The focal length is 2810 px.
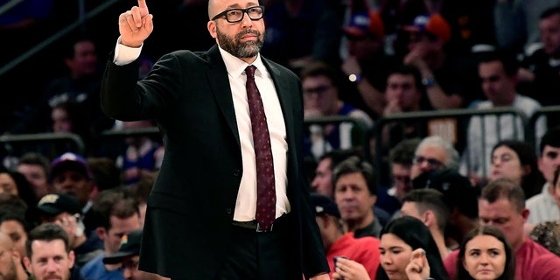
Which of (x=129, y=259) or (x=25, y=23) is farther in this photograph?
(x=25, y=23)

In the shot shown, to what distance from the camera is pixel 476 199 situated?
17953 mm

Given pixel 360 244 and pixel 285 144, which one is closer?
pixel 285 144

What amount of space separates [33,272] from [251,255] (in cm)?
582

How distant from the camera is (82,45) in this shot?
26.6 meters

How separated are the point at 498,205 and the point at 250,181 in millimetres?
5512

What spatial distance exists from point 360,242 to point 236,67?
5533 millimetres

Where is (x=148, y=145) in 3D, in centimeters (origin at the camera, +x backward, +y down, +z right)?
(-2361, 5, -110)

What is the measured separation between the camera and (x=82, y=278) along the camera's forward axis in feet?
56.7

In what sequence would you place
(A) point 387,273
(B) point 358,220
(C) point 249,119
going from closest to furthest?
(C) point 249,119
(A) point 387,273
(B) point 358,220

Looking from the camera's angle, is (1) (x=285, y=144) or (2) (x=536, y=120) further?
(2) (x=536, y=120)

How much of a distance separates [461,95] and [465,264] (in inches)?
281

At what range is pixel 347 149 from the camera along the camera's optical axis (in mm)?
20969

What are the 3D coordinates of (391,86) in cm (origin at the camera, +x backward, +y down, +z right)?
(-2197, -42, 87)

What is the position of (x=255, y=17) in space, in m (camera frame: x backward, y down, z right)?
(-11.53, -0.50, -0.10)

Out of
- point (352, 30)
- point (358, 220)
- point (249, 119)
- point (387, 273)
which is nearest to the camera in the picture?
point (249, 119)

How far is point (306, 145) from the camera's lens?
22016 mm

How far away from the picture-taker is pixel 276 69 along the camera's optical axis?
12.0m

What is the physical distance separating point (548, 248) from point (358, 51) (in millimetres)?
7898

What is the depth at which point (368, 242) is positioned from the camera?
17.0 meters

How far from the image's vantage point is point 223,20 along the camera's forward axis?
1155 centimetres

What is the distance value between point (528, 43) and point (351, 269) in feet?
32.5

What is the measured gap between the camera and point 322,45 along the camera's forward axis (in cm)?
2495
